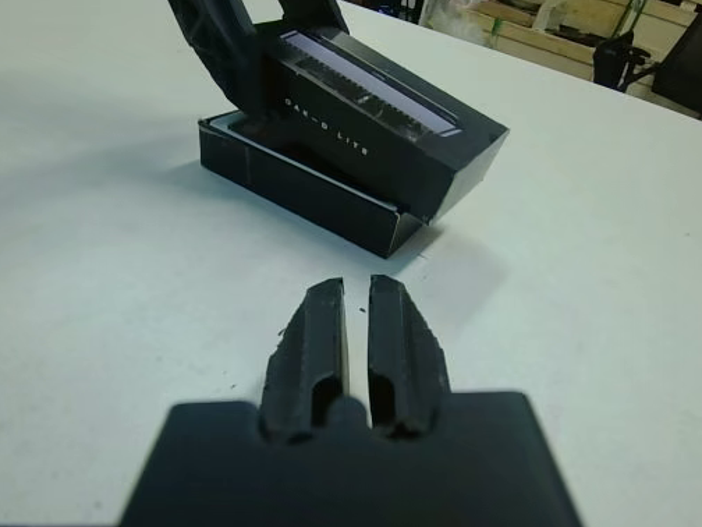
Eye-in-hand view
The box at x=302, y=187 is how far from the camera? Give it in millimetres. Tell me briefly.
Looks like 180 mm.

Does the camera see pixel x=546, y=9 at a greater distance than pixel x=128, y=253?
yes

What's the range from the camera to pixel x=126, y=229? Give it in millimetres. Tell me briefly.
159 mm, roughly.

